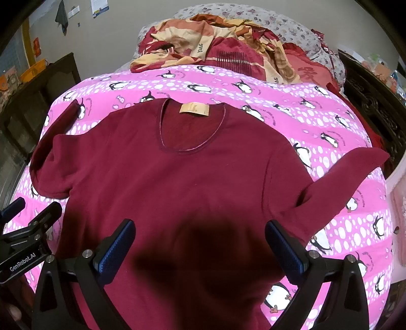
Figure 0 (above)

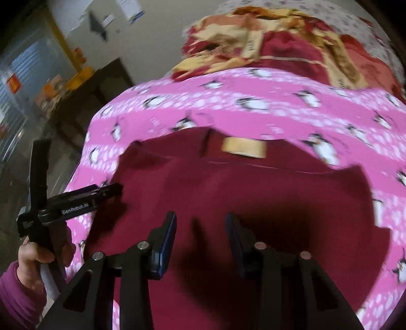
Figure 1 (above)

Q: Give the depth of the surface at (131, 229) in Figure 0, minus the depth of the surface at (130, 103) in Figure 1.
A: -0.204 meters
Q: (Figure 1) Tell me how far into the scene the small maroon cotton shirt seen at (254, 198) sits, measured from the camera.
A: Approx. 0.122 meters
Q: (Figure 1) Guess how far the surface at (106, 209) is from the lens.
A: Approx. 0.207 meters
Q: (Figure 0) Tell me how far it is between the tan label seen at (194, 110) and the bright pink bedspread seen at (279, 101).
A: Approx. 0.238 meters
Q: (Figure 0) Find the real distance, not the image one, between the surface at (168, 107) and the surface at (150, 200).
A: Approx. 0.159 meters
